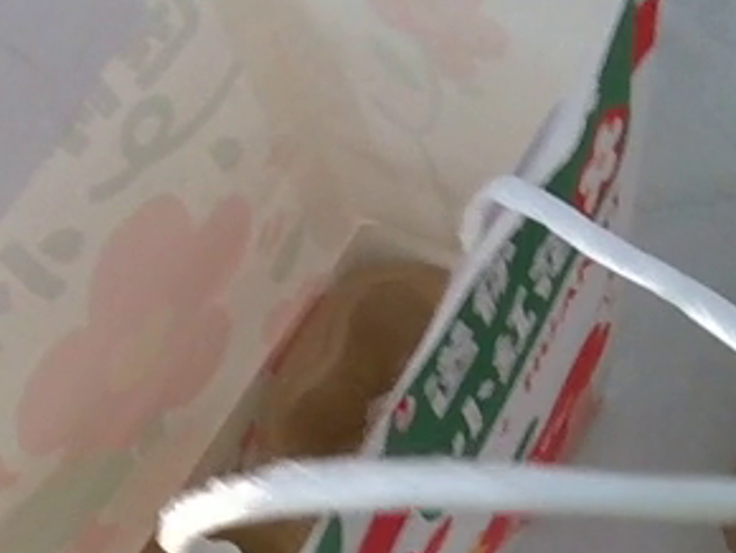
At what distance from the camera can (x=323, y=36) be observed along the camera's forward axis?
0.275 meters

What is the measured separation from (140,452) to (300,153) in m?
0.112

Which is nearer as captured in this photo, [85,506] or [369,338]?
[85,506]

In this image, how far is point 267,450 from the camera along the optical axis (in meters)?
0.375

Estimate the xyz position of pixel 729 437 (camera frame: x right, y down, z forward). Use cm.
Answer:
(14.0, 6.3, 39.2)

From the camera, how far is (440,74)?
263 mm

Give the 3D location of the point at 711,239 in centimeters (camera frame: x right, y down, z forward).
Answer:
(14.2, -1.4, 42.9)

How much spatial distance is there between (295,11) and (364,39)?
0.064 feet

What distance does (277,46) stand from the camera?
28.1cm

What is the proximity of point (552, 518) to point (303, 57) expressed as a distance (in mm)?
206

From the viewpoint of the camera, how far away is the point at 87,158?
9.56 inches

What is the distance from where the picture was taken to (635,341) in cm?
41.4

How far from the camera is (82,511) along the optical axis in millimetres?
303

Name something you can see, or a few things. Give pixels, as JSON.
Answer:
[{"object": "brown cardboard carrier", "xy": [252, 541]}, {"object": "white handle", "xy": [582, 478]}]

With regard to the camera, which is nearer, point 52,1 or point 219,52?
point 52,1

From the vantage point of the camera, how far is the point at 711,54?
46.8 cm

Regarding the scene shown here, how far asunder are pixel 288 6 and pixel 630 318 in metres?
0.217
